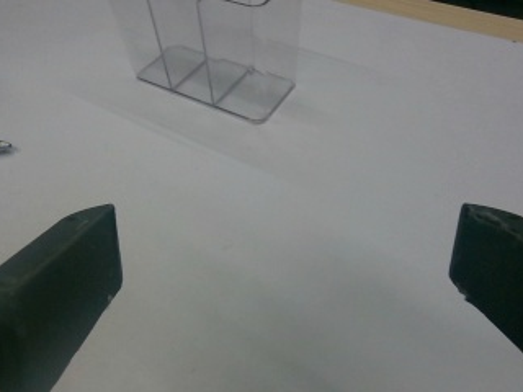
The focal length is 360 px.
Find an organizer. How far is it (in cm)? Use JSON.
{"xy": [219, 46], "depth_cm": 22.5}
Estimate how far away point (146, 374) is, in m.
0.164
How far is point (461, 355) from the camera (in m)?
0.164
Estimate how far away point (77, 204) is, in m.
0.225
